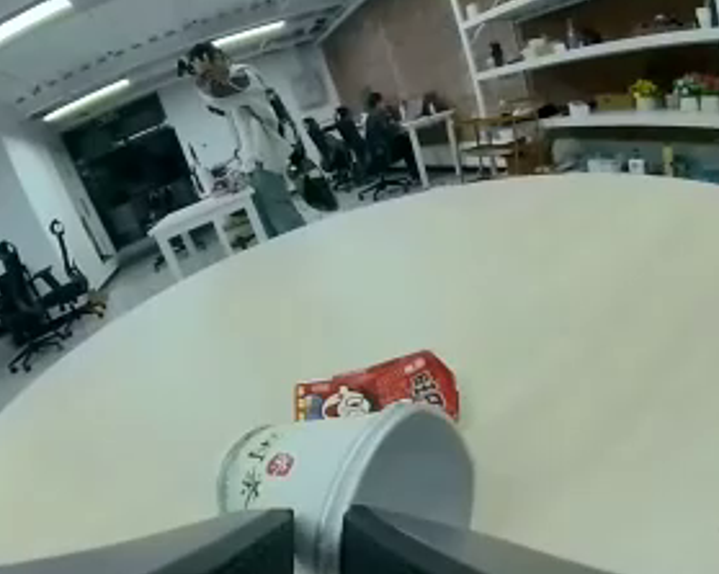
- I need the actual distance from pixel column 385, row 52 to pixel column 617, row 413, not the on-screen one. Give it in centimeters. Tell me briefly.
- Approximately 607.6 centimetres.
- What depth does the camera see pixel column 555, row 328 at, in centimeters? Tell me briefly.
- Roughly 26.7 centimetres from the viewpoint.
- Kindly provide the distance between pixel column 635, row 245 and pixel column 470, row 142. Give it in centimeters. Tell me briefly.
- Roughly 458.7 centimetres in a straight line.
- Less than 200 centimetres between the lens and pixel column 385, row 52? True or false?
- False.
